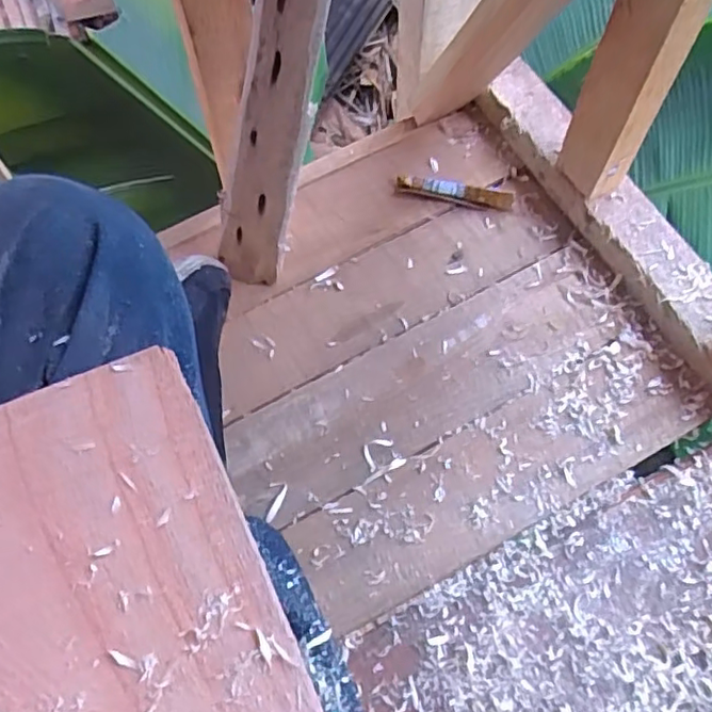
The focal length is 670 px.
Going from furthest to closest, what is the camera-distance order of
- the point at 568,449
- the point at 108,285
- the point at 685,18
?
the point at 568,449 → the point at 685,18 → the point at 108,285

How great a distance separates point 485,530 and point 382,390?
0.429 ft

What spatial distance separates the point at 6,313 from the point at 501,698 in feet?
1.230

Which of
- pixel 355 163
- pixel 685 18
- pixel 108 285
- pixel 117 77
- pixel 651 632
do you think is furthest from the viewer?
pixel 117 77

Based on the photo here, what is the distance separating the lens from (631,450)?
501mm

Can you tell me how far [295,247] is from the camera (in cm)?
58.4

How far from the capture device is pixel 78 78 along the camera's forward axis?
2.362 feet

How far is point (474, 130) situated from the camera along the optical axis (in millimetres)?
631

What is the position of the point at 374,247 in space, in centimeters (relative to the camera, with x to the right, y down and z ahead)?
(1.6, -9.5, 59.0)

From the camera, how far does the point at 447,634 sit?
18.03 inches

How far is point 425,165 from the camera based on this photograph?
2.031ft

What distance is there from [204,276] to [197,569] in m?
0.263

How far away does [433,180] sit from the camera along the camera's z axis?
60.0cm

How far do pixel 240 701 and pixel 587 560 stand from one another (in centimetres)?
30.6

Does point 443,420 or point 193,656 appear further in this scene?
point 443,420

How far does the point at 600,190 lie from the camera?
54.3 centimetres

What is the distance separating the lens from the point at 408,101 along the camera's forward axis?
64.0cm

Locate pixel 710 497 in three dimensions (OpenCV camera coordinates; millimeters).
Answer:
(256, 102, 487)

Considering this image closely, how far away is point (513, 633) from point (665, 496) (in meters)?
0.150

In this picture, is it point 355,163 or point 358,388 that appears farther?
point 355,163

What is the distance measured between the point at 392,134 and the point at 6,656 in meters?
0.531

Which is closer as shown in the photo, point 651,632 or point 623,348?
point 651,632

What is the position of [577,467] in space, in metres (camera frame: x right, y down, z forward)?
(0.163, 0.082, 0.498)
